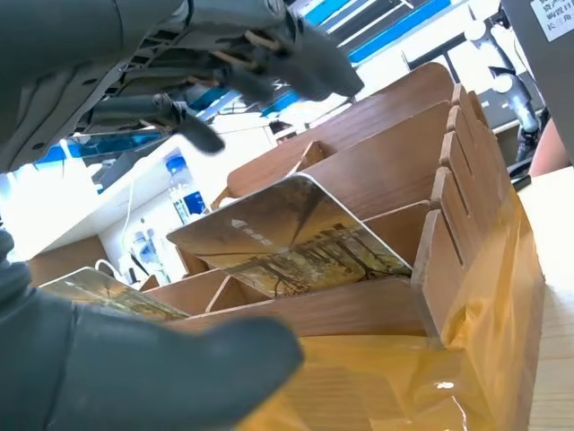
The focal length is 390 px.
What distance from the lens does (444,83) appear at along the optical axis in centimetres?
20.8

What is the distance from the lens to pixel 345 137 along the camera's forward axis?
0.821ft

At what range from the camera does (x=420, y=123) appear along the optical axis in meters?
0.18

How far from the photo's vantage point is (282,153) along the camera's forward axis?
28.0 cm

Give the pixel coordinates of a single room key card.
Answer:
[288, 239]

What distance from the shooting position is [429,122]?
0.18 m

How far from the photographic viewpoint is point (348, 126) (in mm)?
246
